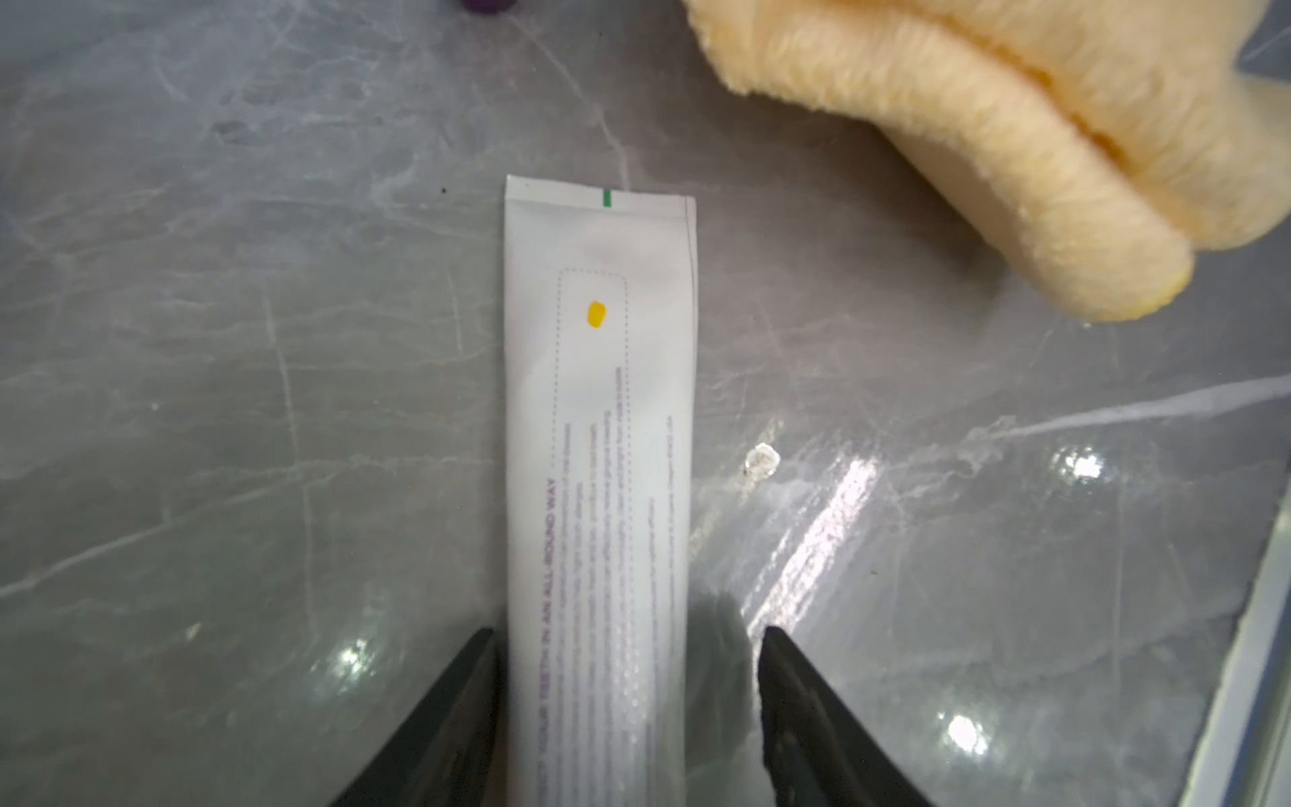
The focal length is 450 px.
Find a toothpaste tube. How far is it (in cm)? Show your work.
Location: (601, 454)
Edges: (505, 491), (690, 491)
Span in the image = 690 - 505 = 185 px
Physical span ≈ 4.2 cm
Distance from the camera = focal length × physical span / span in the image = 450 × 4.2 / 185 = 10.2 cm
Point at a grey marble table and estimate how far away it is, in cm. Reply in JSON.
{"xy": [210, 419], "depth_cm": 10.1}
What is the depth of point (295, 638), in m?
0.095
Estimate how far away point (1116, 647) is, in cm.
11.1
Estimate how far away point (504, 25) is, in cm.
12.8
